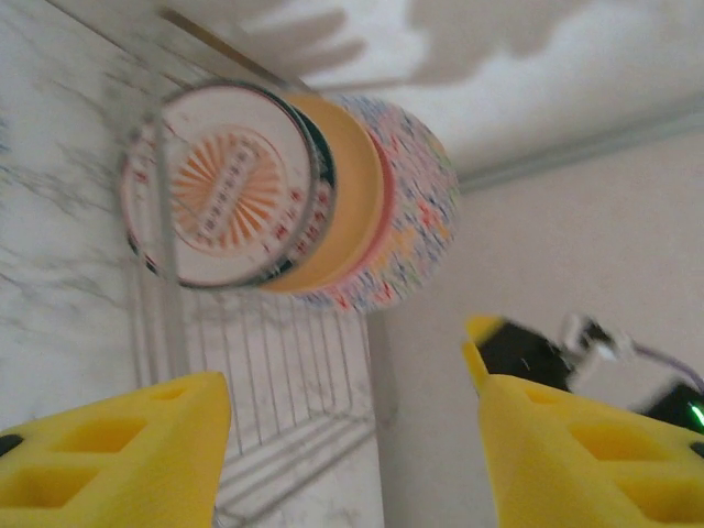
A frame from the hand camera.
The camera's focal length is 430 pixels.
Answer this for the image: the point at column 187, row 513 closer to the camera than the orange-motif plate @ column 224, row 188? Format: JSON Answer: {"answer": true}
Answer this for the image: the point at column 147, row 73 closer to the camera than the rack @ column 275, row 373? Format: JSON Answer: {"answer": true}
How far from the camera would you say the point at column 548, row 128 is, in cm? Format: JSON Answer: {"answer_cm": 64.2}
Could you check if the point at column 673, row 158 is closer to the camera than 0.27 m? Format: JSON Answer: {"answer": false}
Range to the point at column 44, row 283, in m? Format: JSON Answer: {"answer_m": 0.323}
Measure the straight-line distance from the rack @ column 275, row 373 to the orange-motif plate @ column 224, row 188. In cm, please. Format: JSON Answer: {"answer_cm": 25.5}
